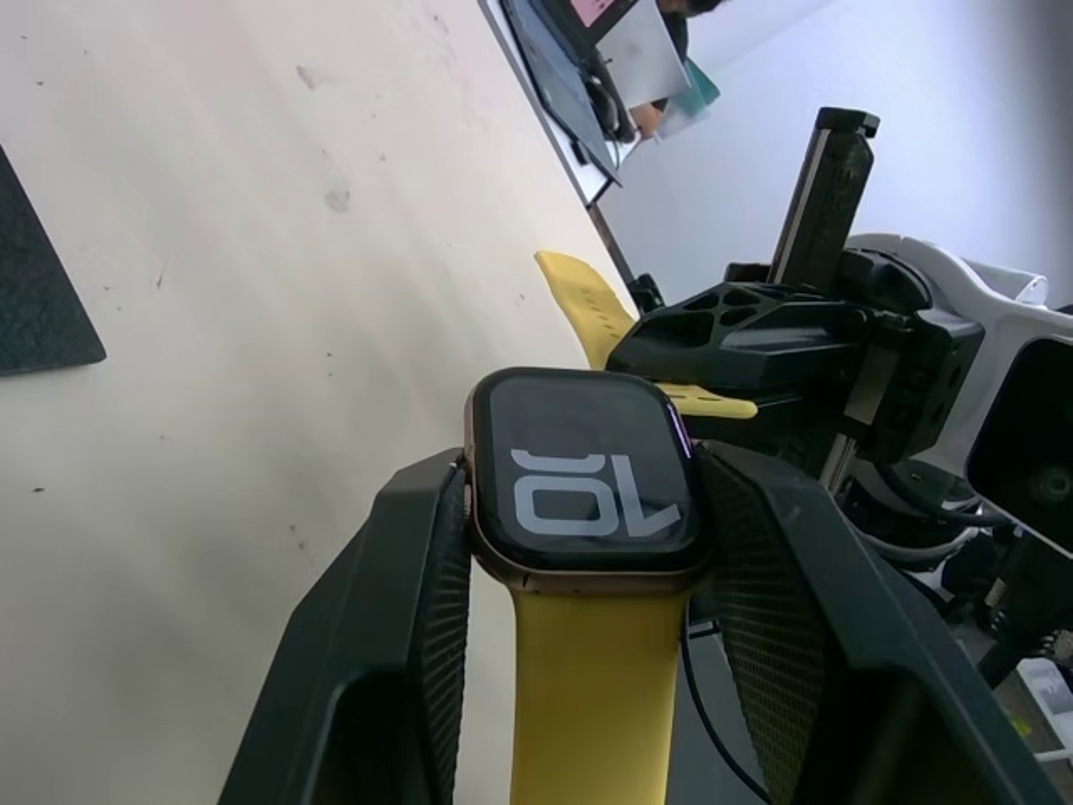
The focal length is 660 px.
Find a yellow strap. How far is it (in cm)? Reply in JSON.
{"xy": [597, 658], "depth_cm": 8.9}
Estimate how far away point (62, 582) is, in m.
0.114
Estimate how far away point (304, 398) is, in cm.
18.2
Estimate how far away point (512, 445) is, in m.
0.098
